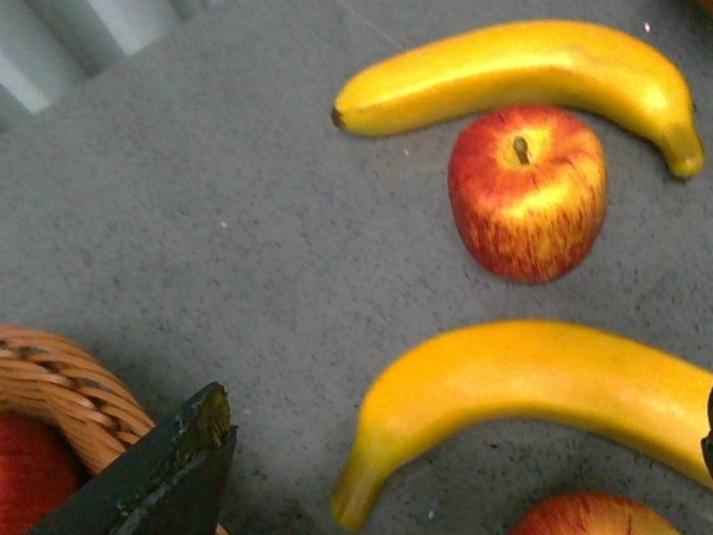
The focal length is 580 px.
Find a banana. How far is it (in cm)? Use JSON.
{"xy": [572, 65], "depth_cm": 28.6}
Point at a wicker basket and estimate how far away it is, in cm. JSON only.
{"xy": [36, 374], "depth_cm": 20.9}
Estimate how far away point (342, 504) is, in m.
0.218
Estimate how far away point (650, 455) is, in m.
0.209
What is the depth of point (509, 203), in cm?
22.0
